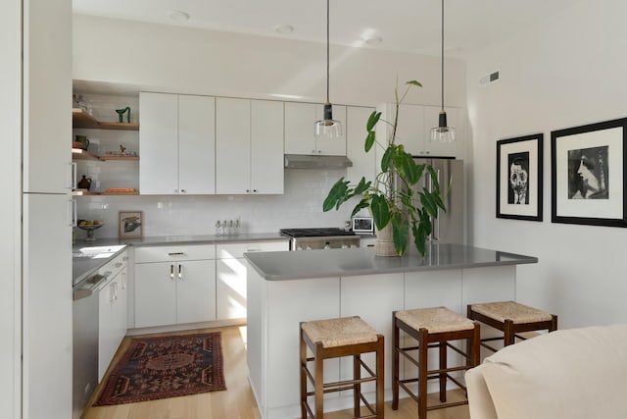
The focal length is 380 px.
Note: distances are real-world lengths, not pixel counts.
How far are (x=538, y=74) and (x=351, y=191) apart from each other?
262 centimetres

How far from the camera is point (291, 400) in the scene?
2.31m

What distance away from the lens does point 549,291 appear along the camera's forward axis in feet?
12.3

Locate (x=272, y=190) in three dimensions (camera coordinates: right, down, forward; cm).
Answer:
(-47, -22, 440)

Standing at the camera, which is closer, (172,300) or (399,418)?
(399,418)

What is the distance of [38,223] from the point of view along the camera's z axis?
166 centimetres

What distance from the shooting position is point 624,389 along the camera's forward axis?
94 centimetres

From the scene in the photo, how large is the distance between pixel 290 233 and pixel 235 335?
1.26 m

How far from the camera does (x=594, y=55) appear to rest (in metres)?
3.24

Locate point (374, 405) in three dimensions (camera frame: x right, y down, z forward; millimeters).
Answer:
(400, 1280, 2488)

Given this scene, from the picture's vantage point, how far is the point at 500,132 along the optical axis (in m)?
4.31

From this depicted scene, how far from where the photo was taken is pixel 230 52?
13.2 ft

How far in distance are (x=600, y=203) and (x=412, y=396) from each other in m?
2.37

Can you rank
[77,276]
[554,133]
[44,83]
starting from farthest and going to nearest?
1. [554,133]
2. [77,276]
3. [44,83]

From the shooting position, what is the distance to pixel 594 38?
3246 mm

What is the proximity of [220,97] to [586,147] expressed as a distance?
357 cm

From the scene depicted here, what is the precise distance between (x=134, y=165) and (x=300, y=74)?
210 cm

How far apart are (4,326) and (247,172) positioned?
9.72 feet

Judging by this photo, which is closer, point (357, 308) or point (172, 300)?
point (357, 308)

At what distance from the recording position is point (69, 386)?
6.70ft

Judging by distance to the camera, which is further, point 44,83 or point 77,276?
point 77,276

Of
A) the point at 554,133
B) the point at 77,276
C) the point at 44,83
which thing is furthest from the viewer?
the point at 554,133

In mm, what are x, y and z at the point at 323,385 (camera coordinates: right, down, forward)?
(55, 941, 2045)
